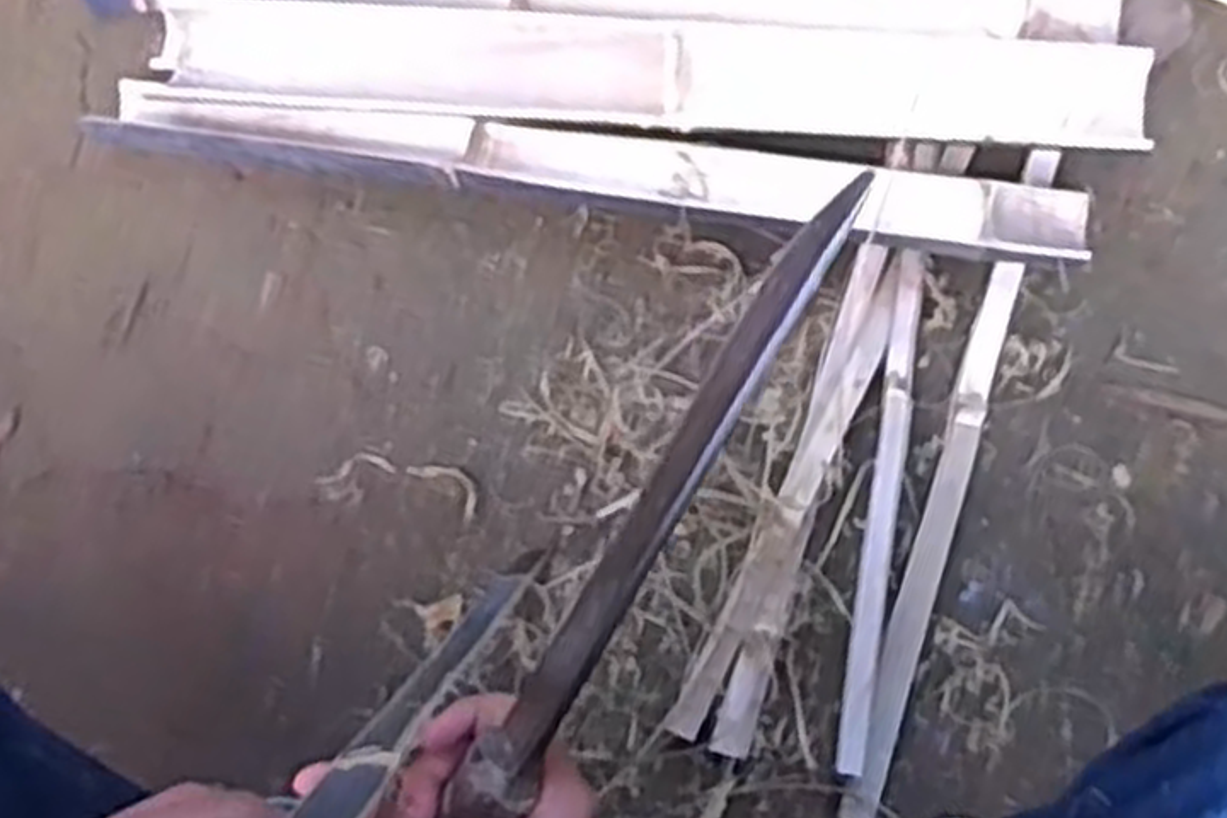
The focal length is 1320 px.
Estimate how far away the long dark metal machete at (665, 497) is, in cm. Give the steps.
Opposite edges: (870, 183), (465, 817)
Actual size ≈ 26.2 cm
Size in pixels = sqrt((870 - 465)^2 + (817 - 183)^2) = 752 px
Depth = focal length * actual size / size in pixels = 1320 * 26.2 / 752 = 46.0 cm
